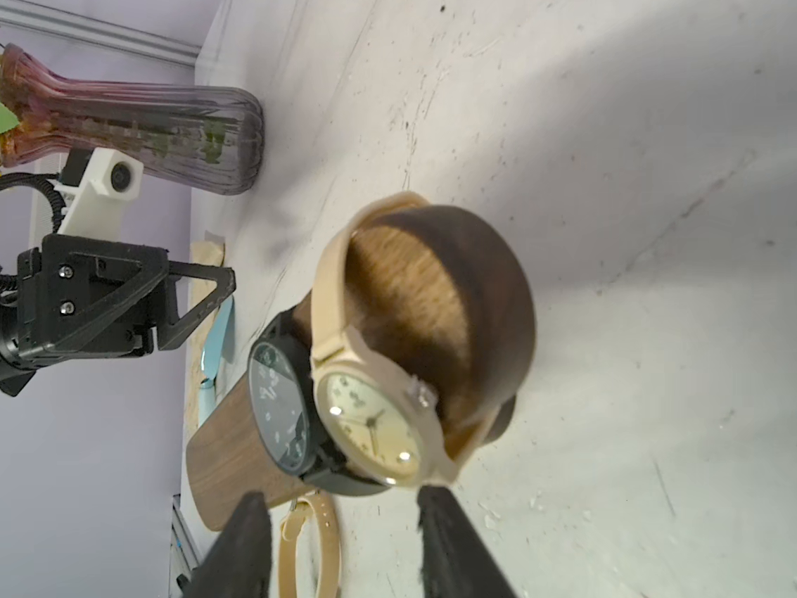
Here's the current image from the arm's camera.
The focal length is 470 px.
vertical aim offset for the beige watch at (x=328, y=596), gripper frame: 21 cm down
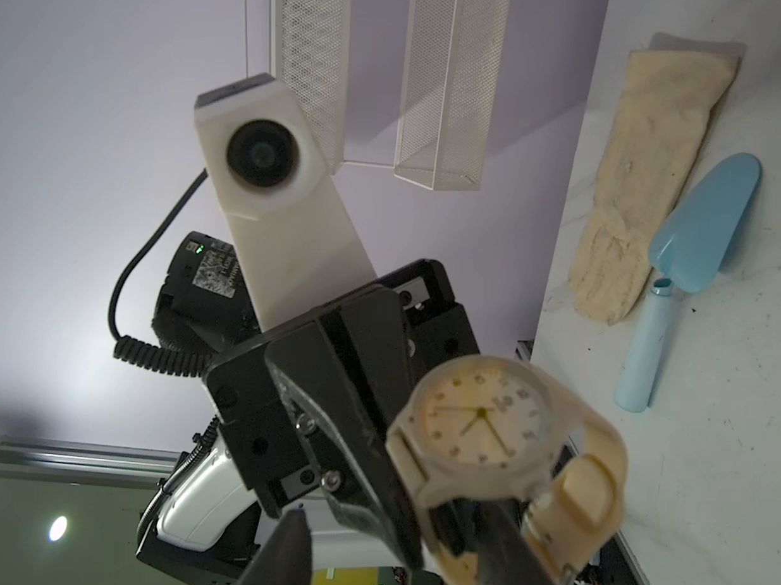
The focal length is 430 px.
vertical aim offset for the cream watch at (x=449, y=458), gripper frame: 2 cm up
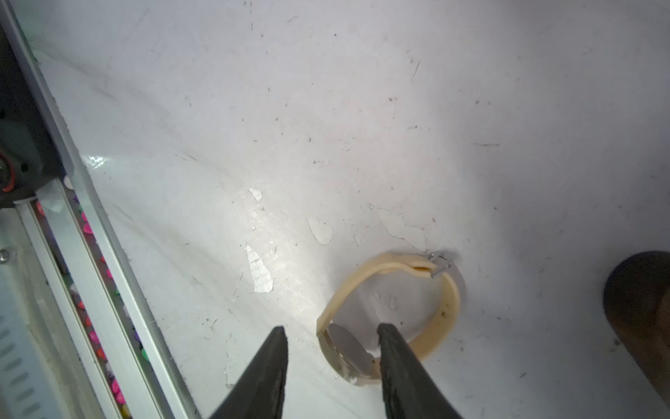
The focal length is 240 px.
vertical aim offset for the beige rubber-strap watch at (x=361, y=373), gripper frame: 3 cm down
